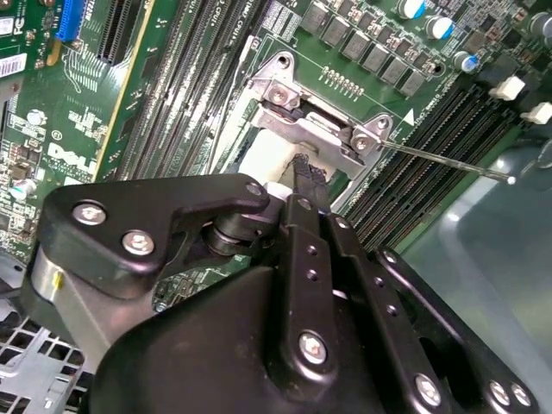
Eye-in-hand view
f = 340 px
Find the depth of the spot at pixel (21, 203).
about 19.6 centimetres
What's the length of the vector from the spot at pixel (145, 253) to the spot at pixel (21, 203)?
about 17.5 centimetres
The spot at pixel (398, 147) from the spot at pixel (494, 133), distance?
about 4.7 centimetres
